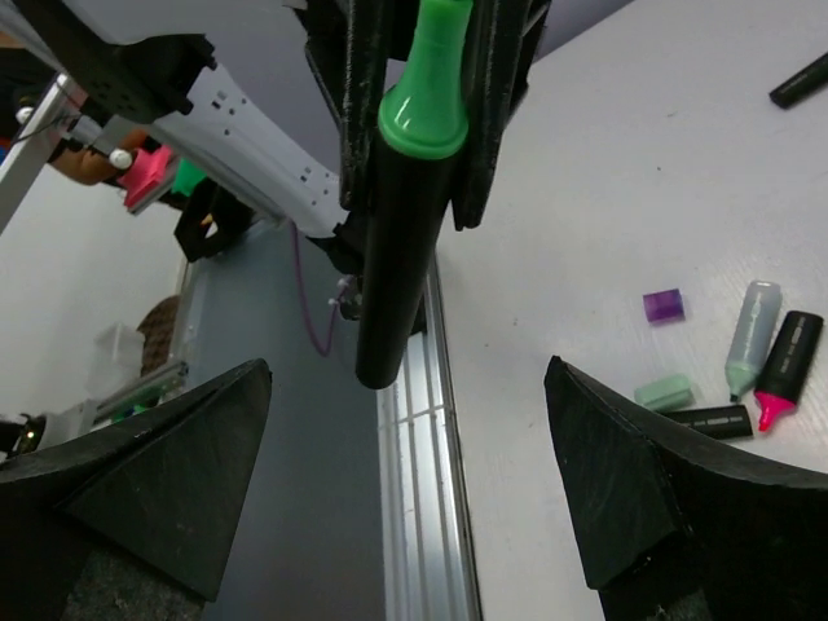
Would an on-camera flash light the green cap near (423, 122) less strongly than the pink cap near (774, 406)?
no
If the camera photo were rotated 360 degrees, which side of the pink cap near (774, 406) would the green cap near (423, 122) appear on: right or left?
left
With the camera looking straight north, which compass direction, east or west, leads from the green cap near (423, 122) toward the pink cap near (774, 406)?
east
